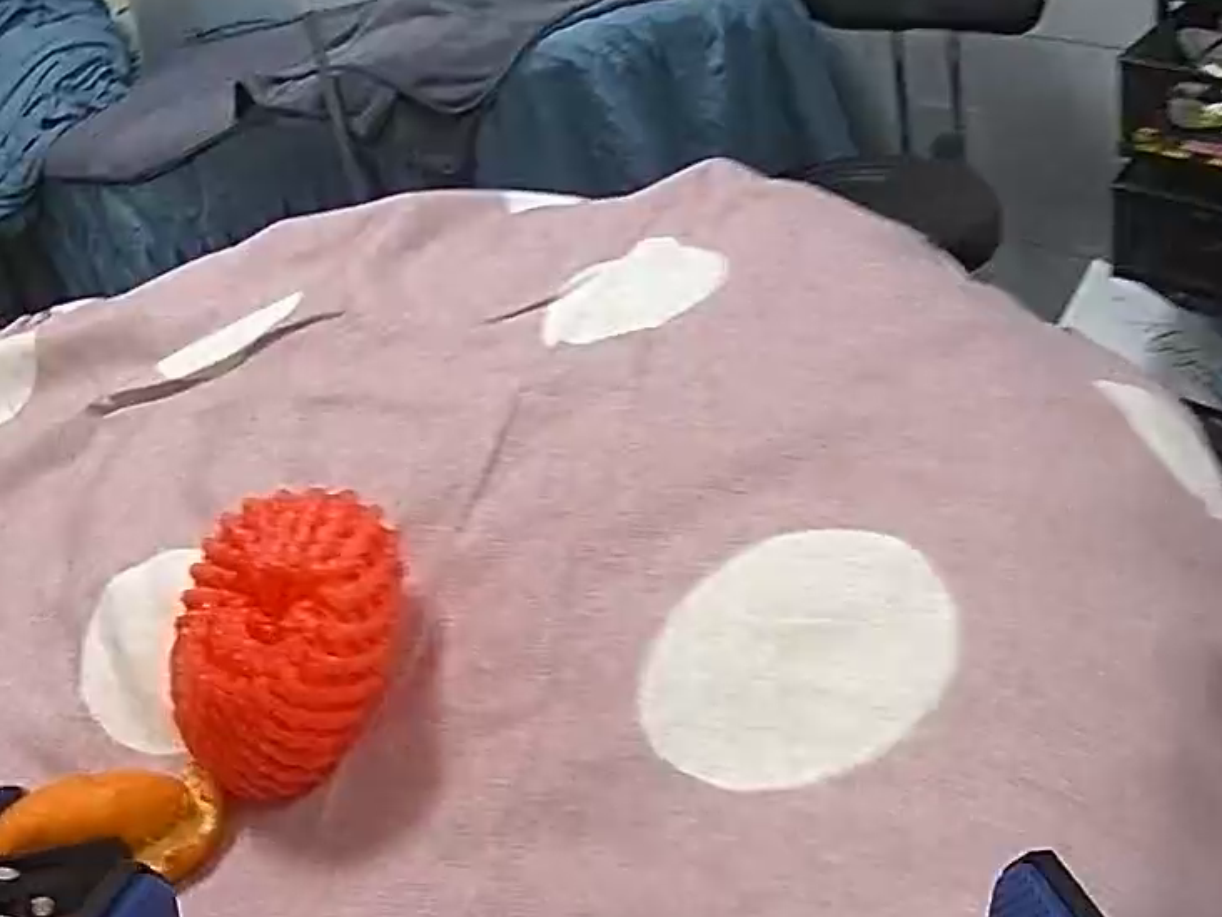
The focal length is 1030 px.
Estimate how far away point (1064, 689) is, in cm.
19.8
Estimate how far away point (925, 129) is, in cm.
117.3
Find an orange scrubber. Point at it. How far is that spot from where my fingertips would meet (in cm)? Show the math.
Where the fingertips would meet: pixel (592, 870), depth ~ 12.9 cm
Orange scrubber: pixel (299, 582), depth ~ 23.7 cm
Ahead = object depth - fingertip depth = 23.7 - 12.9 = 10.8 cm
Right of the fingertips ~ -6.8 cm
Down from the fingertips ~ -3.8 cm
Distance = sqrt(ahead**2 + right**2 + down**2) = sqrt(10.8**2 + (-6.8)**2 + (-3.8)**2) = 13.3 cm
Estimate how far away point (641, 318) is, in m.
0.32
